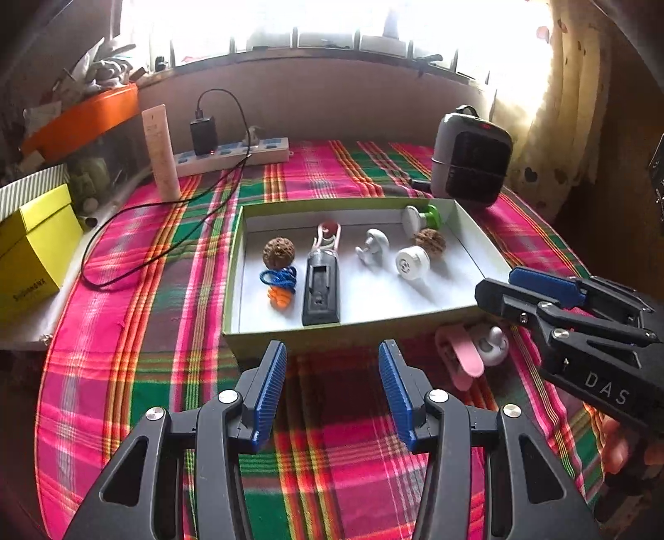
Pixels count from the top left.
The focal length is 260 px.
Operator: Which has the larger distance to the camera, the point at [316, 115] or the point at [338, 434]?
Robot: point at [316, 115]
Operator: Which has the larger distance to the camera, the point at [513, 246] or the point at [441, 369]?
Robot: point at [513, 246]
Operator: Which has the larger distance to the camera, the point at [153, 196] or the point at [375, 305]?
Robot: point at [153, 196]
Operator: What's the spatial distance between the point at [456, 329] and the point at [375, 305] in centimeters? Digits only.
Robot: 6.8
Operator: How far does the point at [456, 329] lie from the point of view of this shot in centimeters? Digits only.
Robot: 16.8
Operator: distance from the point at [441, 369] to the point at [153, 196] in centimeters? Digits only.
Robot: 45.4
